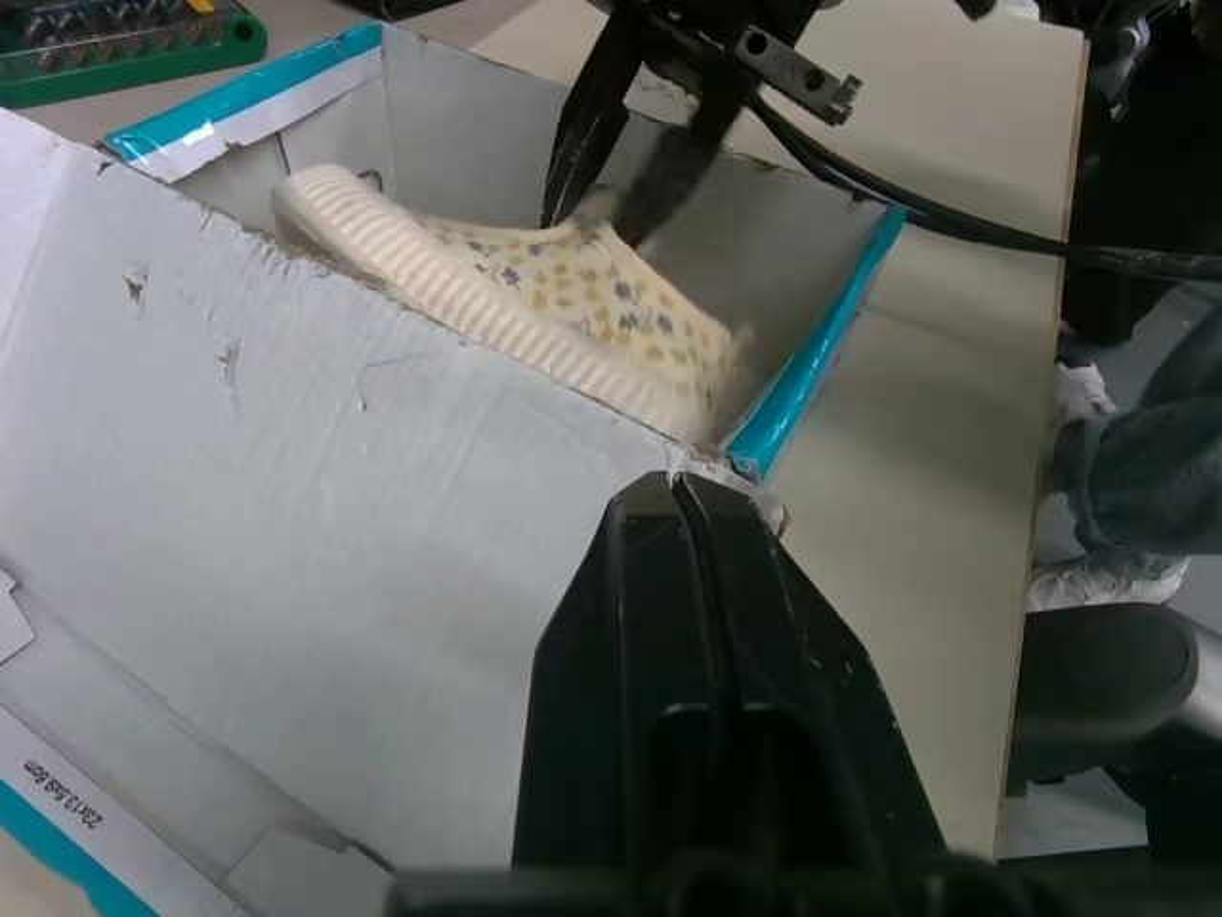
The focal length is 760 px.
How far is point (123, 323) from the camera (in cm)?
17.9
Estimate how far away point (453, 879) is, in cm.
5.2
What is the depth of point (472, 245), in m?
0.227
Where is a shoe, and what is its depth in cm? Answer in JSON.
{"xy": [562, 297], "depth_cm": 22.3}
